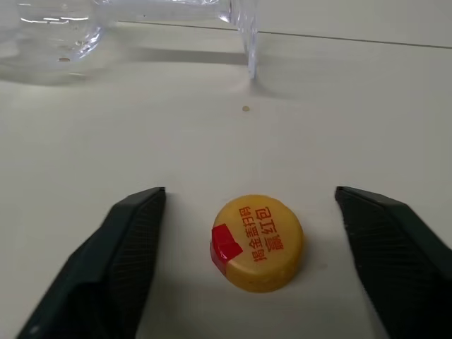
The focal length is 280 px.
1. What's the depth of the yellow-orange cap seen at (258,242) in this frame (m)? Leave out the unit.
0.087
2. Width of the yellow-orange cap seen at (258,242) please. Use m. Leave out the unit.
0.029
